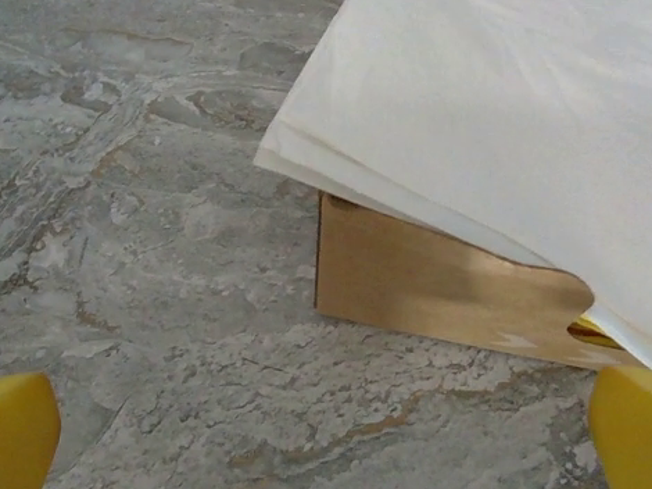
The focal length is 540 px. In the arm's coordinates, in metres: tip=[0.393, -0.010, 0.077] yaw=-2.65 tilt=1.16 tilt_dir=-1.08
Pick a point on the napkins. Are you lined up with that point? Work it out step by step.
Napkins: pixel (538, 67)
Going straight down, the gripper lands at: (325, 484)
Offset right in the picture ≈ 0.066 m
Offset up in the picture ≈ 0.098 m
Picture right, in the arm's axes = (cos(yaw), sin(yaw)) = (cos(-2.65), sin(-2.65)) = (-0.882, -0.472)
Picture up, in the arm's axes = (-sin(yaw), cos(yaw)) = (0.472, -0.882)
Move = offset right × picture right + offset up × picture up = 0.066 × (-0.882, -0.472) + 0.098 × (0.472, -0.882) = (-0.012, -0.118) m
New position = tip + move = (0.393, -0.010) + (-0.012, -0.118) = (0.381, -0.128) m
Distance to move = √((-0.012)² + (-0.118)²) = 0.119 m
Lined up (within 0.02 m)? 0.119 ≥ 0.02, so no
